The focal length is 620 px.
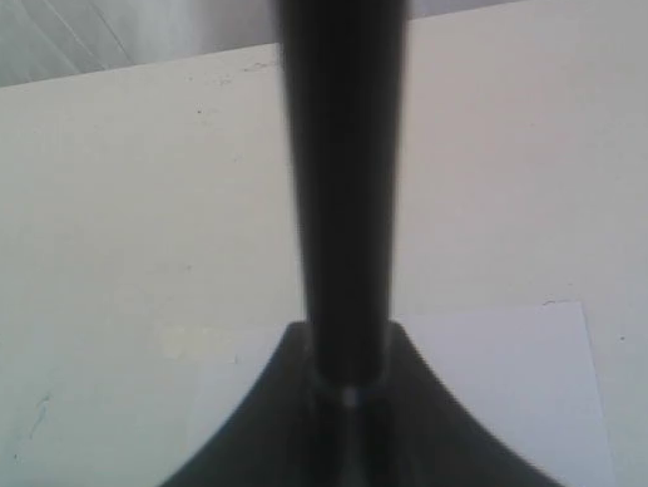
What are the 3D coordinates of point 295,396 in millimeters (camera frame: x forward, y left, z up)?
(91, 4, -22)

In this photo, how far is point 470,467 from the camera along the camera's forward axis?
2.83 inches

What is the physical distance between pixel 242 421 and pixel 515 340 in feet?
0.82

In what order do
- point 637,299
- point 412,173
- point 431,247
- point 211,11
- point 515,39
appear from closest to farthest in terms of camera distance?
1. point 637,299
2. point 431,247
3. point 412,173
4. point 515,39
5. point 211,11

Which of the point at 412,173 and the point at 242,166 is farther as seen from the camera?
the point at 242,166

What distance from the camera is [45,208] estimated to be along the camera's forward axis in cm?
49.0

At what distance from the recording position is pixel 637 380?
28.3cm

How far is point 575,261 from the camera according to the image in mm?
322

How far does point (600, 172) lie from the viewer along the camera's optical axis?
345mm

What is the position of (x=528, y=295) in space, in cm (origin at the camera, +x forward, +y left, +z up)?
(32.1, -10.6, -2.7)

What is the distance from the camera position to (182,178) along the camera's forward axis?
0.46 meters

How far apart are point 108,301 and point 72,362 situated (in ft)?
0.14

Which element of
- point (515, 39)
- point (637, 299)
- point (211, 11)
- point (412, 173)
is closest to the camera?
point (637, 299)

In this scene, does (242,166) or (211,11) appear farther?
(211,11)

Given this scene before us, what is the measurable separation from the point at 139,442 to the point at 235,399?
0.06 metres

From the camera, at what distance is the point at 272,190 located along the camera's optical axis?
1.380 ft

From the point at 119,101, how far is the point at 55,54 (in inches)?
9.50

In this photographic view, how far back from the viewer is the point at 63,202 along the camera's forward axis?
1.601ft

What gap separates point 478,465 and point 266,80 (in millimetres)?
448

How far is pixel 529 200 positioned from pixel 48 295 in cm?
32.6

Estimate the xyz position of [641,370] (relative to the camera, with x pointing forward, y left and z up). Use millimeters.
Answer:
(284, -144, -57)

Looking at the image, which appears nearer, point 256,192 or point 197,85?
point 256,192

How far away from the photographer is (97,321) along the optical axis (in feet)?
1.34
